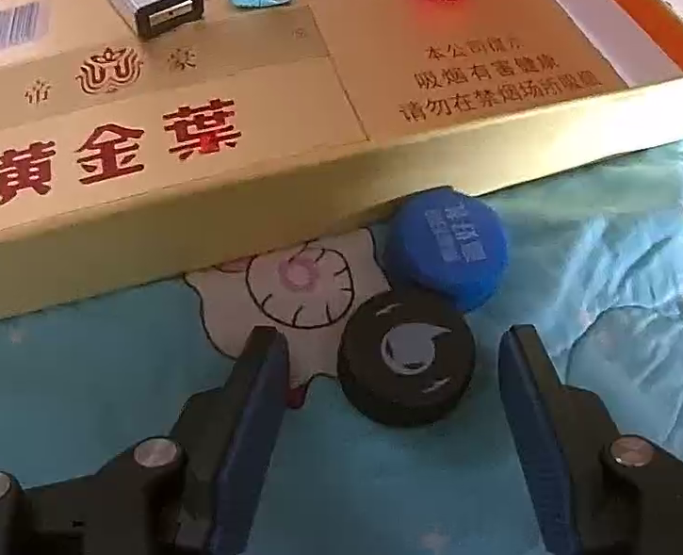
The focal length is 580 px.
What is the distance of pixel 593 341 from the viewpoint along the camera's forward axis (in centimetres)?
13.5

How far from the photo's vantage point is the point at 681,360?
132mm

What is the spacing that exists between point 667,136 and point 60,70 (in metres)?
0.200

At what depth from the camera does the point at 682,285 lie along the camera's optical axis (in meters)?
0.143

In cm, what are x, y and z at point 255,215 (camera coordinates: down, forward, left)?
(-1.3, 12.7, 1.9)

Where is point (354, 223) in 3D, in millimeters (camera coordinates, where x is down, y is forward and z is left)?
(-13, 144, -3)

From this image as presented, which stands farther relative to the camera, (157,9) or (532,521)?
(157,9)

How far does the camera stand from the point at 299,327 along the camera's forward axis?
5.27 inches

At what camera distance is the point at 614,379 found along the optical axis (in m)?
0.130

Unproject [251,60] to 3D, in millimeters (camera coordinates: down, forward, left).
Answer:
(-67, 172, 30)

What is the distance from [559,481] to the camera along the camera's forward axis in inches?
3.13

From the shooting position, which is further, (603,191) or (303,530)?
(603,191)

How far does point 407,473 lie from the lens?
0.119 m

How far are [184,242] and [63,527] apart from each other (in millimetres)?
70

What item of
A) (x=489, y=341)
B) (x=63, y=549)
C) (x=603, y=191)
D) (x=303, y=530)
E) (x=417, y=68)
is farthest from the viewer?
(x=417, y=68)

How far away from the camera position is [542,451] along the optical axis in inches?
3.50

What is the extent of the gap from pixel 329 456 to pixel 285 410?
0.54 inches

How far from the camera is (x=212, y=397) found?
9.9 cm

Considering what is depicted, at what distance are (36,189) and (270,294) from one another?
0.075 metres

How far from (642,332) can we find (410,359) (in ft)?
0.213

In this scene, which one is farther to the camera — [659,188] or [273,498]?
[659,188]

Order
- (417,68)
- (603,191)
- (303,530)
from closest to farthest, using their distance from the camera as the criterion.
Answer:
(303,530), (603,191), (417,68)
